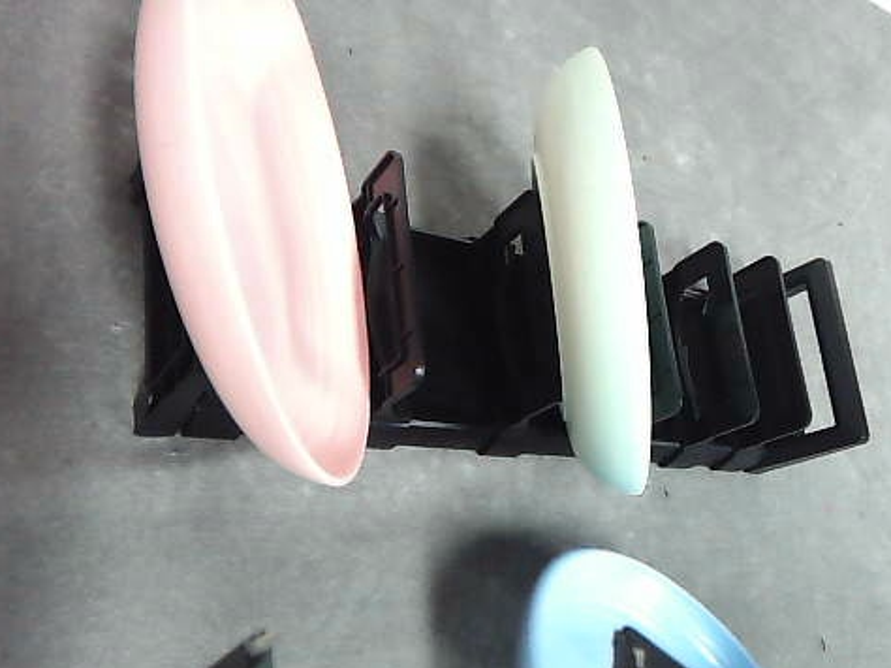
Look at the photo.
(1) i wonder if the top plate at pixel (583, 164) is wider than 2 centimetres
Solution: Yes
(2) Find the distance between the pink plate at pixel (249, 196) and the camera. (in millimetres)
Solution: Around 303 millimetres
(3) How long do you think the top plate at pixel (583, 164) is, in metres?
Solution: Around 0.176 metres
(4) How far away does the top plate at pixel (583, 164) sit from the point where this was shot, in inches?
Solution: Around 12.5 inches
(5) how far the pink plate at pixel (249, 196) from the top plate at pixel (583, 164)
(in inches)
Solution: Around 4.8 inches
